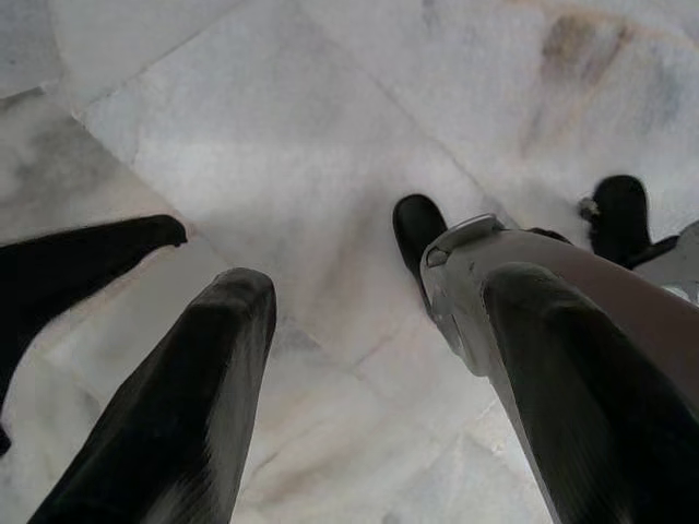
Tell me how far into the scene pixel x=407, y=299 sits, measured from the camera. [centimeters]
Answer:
63.2 cm.
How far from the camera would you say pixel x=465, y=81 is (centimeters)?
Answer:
59.7 cm.
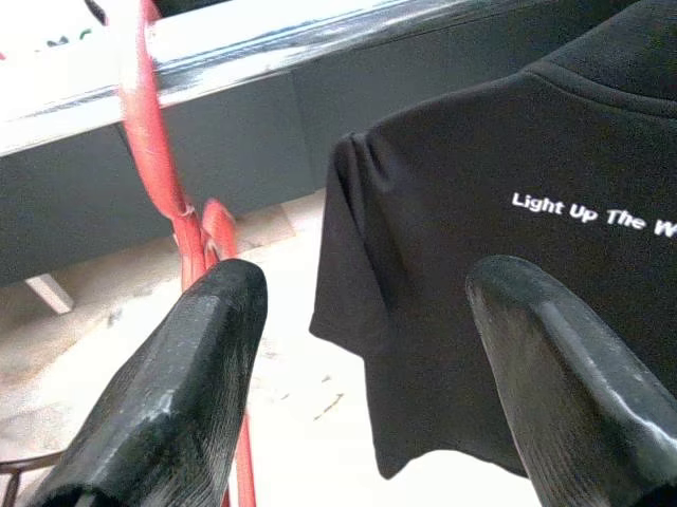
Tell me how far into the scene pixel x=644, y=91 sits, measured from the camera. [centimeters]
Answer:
18.9 cm.
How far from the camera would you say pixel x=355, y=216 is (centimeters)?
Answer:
33.2 cm.
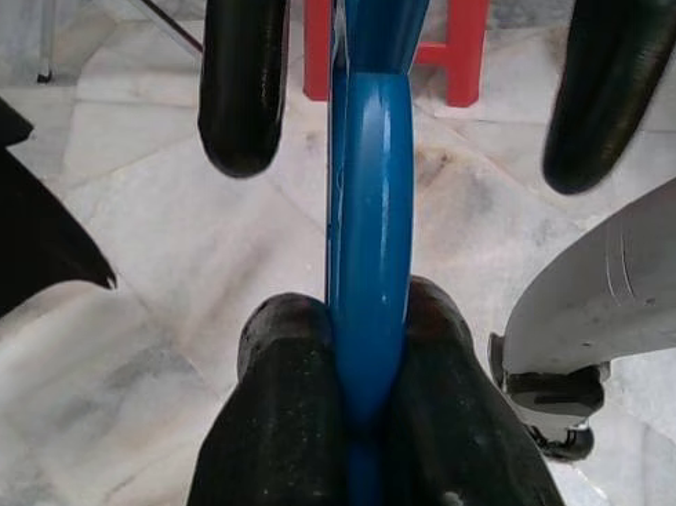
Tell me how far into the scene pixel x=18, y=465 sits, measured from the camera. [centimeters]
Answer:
84.9 cm.
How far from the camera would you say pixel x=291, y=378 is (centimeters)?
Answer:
6.6 cm.
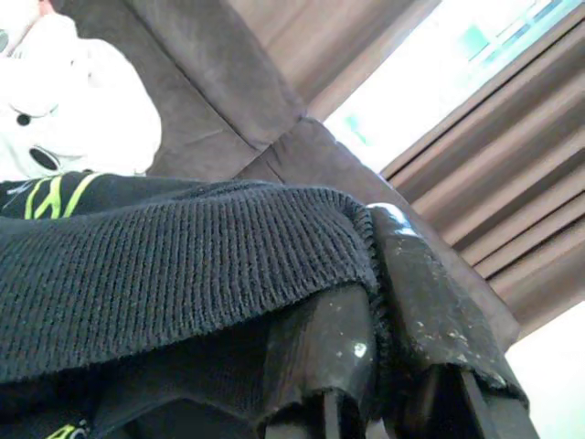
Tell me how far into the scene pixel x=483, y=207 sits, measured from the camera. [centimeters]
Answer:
112.2 cm.
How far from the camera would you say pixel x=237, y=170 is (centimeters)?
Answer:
95.4 cm.
